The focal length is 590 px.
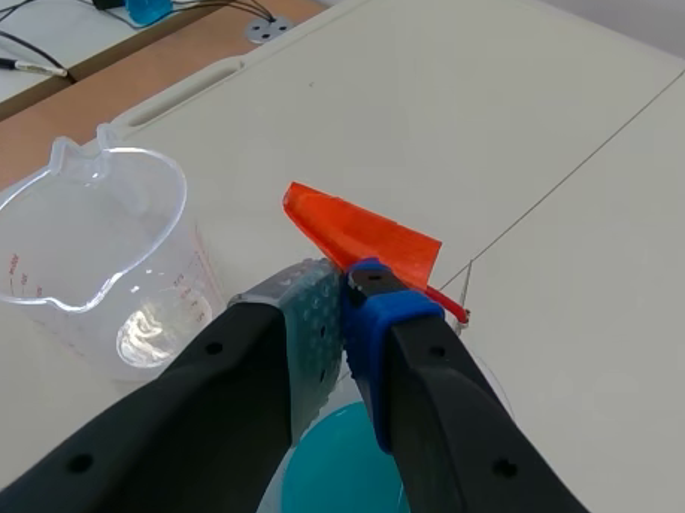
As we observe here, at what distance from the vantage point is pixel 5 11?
1031 millimetres

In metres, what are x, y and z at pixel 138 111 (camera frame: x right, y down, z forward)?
(-0.157, -0.113, 0.470)

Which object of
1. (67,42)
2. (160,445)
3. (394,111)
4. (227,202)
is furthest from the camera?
(67,42)

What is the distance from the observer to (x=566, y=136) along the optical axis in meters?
0.388

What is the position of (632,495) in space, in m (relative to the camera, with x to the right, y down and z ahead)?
(0.128, 0.106, 0.244)

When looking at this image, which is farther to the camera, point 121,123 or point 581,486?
point 121,123

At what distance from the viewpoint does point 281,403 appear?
10.5cm

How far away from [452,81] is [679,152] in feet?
0.556

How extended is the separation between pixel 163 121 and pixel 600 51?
0.337 metres

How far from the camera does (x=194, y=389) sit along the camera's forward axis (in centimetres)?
8.1

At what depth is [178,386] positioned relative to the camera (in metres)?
0.081

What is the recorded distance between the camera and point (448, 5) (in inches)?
19.76

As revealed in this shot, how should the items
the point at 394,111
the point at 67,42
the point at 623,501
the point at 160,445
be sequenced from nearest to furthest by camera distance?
the point at 160,445 < the point at 623,501 < the point at 394,111 < the point at 67,42

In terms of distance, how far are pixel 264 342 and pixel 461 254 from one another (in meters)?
0.256

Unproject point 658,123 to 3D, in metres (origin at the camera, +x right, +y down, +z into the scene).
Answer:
(0.219, -0.093, 0.385)

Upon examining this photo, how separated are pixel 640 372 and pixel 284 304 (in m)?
0.240

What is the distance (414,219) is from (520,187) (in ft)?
0.237

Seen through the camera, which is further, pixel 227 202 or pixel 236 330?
pixel 227 202

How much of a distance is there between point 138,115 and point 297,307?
404 mm

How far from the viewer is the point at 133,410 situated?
0.249ft

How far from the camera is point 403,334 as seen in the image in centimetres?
9.8

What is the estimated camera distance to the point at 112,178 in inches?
12.01

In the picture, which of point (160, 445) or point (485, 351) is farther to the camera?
point (485, 351)
